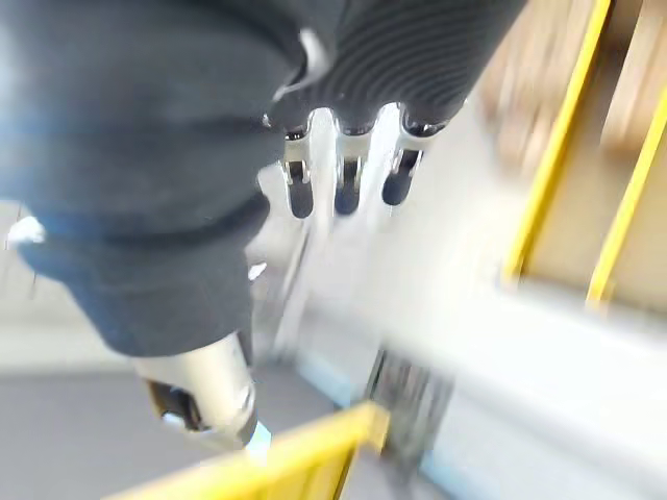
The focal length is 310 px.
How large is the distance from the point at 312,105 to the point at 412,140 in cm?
5.5

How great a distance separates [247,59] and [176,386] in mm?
70

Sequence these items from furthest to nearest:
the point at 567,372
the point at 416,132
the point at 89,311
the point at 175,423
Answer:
1. the point at 567,372
2. the point at 416,132
3. the point at 175,423
4. the point at 89,311

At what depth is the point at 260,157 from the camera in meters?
0.06

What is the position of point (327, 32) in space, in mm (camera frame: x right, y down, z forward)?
(1, -40, 54)

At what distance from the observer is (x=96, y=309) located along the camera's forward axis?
0.06m

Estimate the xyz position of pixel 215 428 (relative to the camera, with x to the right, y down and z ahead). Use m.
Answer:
(-0.028, 0.043, 0.082)

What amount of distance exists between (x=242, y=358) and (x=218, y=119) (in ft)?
0.18

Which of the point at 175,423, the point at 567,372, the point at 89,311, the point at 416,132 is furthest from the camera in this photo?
the point at 567,372

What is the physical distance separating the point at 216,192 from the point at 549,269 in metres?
1.67

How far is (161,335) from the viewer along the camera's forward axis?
0.07 metres

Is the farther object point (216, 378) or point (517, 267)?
point (517, 267)

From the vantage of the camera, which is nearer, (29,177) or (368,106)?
(29,177)

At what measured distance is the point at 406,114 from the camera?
104 millimetres

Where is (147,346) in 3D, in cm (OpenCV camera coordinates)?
(-3.7, 1.7, 6.6)

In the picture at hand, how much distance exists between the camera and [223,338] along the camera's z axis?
7.3 cm

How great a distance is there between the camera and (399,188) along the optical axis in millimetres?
190

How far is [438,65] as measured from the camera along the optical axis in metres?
0.08

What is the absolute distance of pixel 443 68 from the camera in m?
0.08

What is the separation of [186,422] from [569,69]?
167.3cm

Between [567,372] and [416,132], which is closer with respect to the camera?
[416,132]

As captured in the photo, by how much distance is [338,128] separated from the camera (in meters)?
0.13
